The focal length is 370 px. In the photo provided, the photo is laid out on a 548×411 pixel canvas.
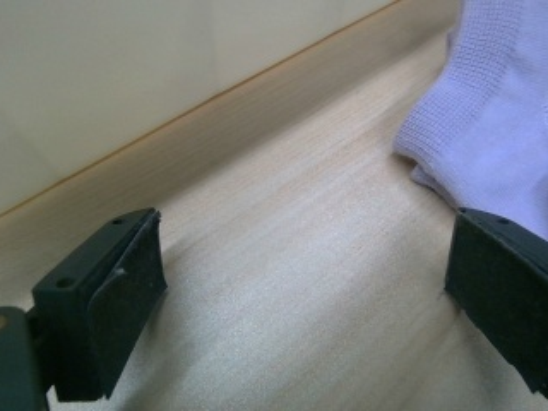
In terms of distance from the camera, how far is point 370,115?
0.133m

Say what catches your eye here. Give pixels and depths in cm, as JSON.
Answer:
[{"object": "box wall", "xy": [77, 95], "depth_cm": 9.9}]

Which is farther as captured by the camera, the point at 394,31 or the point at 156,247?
the point at 394,31

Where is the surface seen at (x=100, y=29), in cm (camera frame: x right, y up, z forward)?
(-4.2, 4.3, 9.0)

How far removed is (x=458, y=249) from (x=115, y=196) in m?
0.098

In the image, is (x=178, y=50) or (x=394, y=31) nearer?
(x=178, y=50)

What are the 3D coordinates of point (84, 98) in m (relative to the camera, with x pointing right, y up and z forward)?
(-0.052, 0.029, 0.101)

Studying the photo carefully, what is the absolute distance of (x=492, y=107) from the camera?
12.5cm

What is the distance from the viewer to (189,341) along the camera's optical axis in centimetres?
9.6

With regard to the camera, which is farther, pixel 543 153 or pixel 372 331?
pixel 543 153

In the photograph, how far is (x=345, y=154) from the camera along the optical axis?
125 millimetres

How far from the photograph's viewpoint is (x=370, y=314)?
3.96 inches

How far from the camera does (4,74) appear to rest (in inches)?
3.29

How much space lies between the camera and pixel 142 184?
11.8 cm

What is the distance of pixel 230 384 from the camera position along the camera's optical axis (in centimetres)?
9.2

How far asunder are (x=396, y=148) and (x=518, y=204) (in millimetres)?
41

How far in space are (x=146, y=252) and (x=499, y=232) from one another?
74 millimetres

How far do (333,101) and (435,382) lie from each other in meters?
0.095
